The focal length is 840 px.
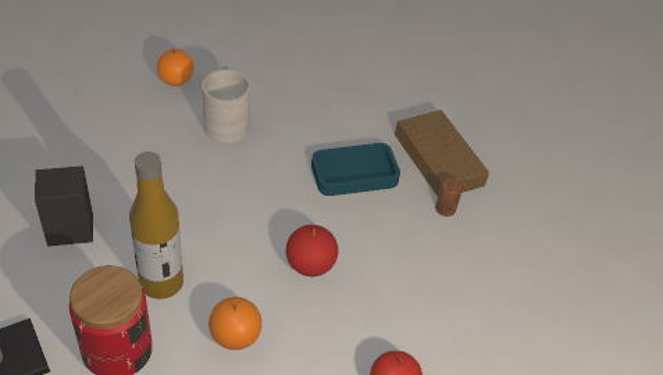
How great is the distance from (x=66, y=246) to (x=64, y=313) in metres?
0.112

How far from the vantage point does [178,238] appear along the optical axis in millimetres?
1035

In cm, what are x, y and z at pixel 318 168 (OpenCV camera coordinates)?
(-1.9, -2.7, 124.9)

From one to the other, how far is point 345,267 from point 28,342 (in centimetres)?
42.9

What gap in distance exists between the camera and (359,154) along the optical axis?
4.253 feet

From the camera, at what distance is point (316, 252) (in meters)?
1.095

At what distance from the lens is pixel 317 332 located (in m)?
1.080

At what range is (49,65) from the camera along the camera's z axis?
4.553 ft

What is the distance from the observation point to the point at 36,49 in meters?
1.414

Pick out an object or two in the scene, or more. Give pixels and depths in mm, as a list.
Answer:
- mug [225, 114]: 1254 mm
- jar [111, 321]: 917 mm
- bottle [154, 231]: 990 mm
- box [439, 152]: 1278 mm

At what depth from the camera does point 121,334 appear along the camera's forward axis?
93.4 cm

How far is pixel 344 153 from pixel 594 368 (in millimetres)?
462

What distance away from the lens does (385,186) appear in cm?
125.7

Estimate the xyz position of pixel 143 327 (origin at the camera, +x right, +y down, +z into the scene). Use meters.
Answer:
(-0.220, 0.164, 0.968)
